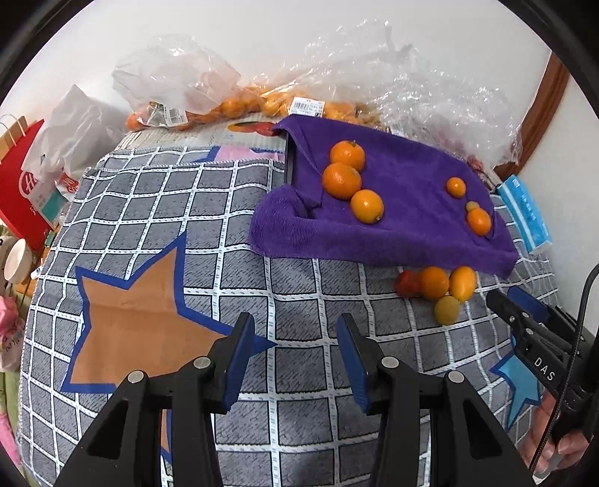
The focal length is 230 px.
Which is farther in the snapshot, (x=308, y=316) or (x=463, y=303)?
(x=463, y=303)

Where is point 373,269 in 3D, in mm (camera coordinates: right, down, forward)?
(72, 9, 203)

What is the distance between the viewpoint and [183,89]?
196 mm

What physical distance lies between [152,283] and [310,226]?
136 mm

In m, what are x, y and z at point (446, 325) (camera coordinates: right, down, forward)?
(0.143, 0.061, 0.177)

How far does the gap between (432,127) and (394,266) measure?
292 millimetres

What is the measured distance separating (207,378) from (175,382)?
0.01m

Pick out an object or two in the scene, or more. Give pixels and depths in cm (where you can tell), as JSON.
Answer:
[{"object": "mug", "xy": [17, 260]}, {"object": "loose fruits", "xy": [433, 283], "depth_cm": 18.1}, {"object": "red paper bag", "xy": [19, 187]}]

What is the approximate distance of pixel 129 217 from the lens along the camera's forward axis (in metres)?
0.20

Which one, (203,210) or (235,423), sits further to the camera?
(203,210)

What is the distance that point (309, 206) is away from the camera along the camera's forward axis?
21.7 cm

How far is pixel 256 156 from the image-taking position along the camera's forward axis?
0.26 meters

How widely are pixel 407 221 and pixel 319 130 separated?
0.558 feet

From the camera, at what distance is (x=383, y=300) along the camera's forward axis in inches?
7.47

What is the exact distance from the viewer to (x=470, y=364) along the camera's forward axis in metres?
0.16

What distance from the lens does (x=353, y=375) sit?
82mm

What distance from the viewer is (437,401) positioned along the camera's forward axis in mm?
60

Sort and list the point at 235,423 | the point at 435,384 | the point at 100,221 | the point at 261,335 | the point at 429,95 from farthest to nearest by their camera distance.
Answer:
the point at 429,95 → the point at 100,221 → the point at 261,335 → the point at 235,423 → the point at 435,384
